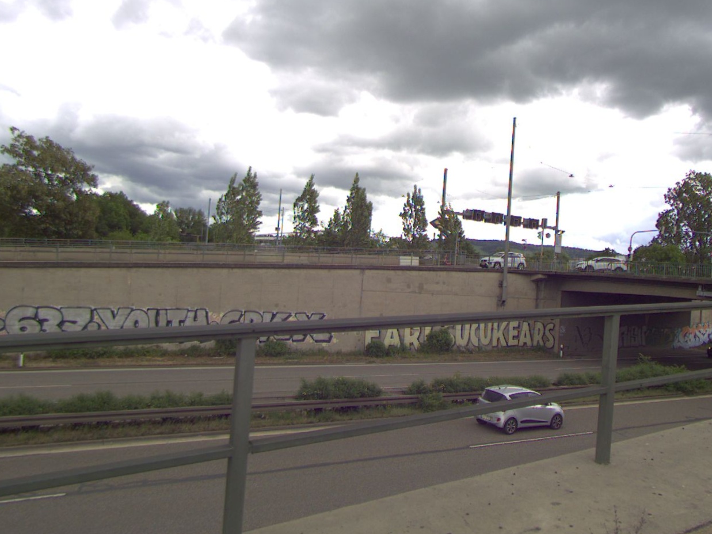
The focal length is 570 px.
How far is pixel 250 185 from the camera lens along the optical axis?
46.3m

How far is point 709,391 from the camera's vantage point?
99.7ft

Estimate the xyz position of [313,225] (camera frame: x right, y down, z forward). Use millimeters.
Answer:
(-4390, -4159, 59921)

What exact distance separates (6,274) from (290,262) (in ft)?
49.7

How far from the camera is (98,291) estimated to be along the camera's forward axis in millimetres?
30989

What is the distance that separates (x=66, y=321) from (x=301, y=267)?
534 inches

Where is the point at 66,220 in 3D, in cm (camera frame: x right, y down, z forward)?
(-1890, -293, 3779)

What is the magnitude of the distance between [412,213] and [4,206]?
33032 mm

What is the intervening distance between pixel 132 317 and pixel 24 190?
11827 millimetres

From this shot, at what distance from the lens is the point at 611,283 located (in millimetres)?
43839

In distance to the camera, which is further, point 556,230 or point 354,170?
point 556,230

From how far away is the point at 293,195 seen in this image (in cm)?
4843

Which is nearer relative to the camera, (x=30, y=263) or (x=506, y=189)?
(x=30, y=263)

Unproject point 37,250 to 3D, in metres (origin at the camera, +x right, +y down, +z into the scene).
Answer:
(-19.34, -0.99, 35.20)

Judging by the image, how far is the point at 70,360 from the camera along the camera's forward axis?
28.1 m

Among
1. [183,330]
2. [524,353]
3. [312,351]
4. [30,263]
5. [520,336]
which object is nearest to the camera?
[30,263]

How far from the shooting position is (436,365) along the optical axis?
34.6 meters

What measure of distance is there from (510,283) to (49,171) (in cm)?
3466

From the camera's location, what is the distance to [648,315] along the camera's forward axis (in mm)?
55846

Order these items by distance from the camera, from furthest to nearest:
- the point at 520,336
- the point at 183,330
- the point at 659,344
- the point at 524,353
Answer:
the point at 659,344 > the point at 520,336 > the point at 524,353 > the point at 183,330

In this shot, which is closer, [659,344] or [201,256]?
[201,256]

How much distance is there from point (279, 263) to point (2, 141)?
20.0 meters

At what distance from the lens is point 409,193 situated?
5498 centimetres
